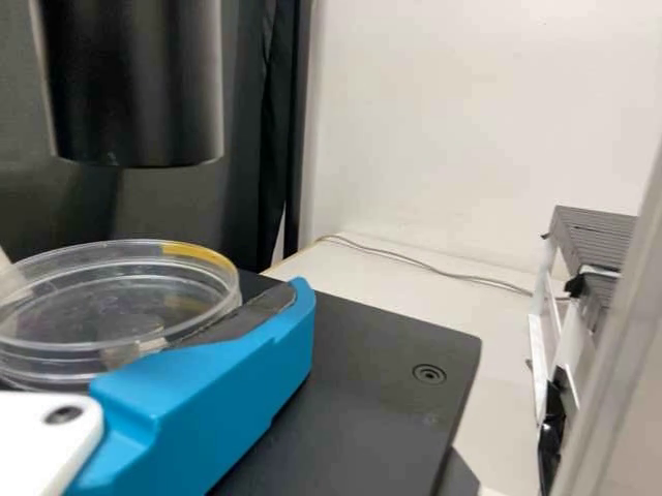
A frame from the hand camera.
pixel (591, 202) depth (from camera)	0.643 metres.
